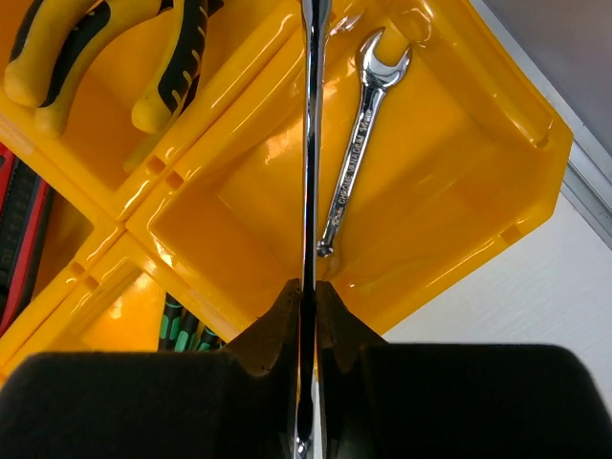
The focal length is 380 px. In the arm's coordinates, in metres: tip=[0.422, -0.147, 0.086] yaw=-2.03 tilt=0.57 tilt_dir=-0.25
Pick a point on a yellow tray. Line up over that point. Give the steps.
Yellow tray: pixel (464, 166)
Where the gripper would land: (324, 231)
Gap right in the picture ≈ 0.080 m
Gap up in the picture ≈ 0.039 m
Picture right, in the arm's axes = (cos(yaw), sin(yaw)) = (cos(-2.03), sin(-2.03)) = (-0.443, -0.896)
Picture up, in the arm's axes = (-sin(yaw), cos(yaw)) = (0.896, -0.443)
Move = gap right · picture right + gap up · picture up = 0.080 · (-0.443, -0.896) + 0.039 · (0.896, -0.443) = (0.000, -0.089) m
Goal = tip + move = (0.422, -0.147) + (0.000, -0.089) = (0.422, -0.236) m
Distance to move = √(0.000² + (-0.089)²) = 0.089 m
Lined up to begin with (within 0.02 m)? 0.089 ≥ 0.02, so no
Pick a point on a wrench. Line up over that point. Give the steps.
Wrench: pixel (379, 76)
Where the gripper would land: (324, 231)
Gap right in the picture ≈ 0.029 m
Gap up in the picture ≈ 0.087 m
Picture right, in the arm's axes = (cos(yaw), sin(yaw)) = (cos(-2.03), sin(-2.03)) = (-0.443, -0.896)
Picture up, in the arm's axes = (-sin(yaw), cos(yaw)) = (0.896, -0.443)
Move = gap right · picture right + gap up · picture up = 0.029 · (-0.443, -0.896) + 0.087 · (0.896, -0.443) = (0.065, -0.065) m
Goal = tip + move = (0.422, -0.147) + (0.065, -0.065) = (0.487, -0.212) m
Distance to move = √(0.065² + (-0.065)²) = 0.092 m
Lined up to begin with (within 0.02 m)? 0.092 ≥ 0.02, so no
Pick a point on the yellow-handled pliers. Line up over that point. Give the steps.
Yellow-handled pliers: pixel (62, 33)
Where the gripper would land: (324, 231)
Gap right in the picture ≈ -0.095 m
Gap up in the picture ≈ 0.097 m
Picture right, in the arm's axes = (cos(yaw), sin(yaw)) = (cos(-2.03), sin(-2.03)) = (-0.443, -0.896)
Picture up, in the arm's axes = (-sin(yaw), cos(yaw)) = (0.896, -0.443)
Move = gap right · picture right + gap up · picture up = -0.095 · (-0.443, -0.896) + 0.097 · (0.896, -0.443) = (0.129, 0.042) m
Goal = tip + move = (0.422, -0.147) + (0.129, 0.042) = (0.551, -0.105) m
Distance to move = √(0.129² + 0.042²) = 0.136 m
Lined up to begin with (within 0.02 m)? 0.136 ≥ 0.02, so no
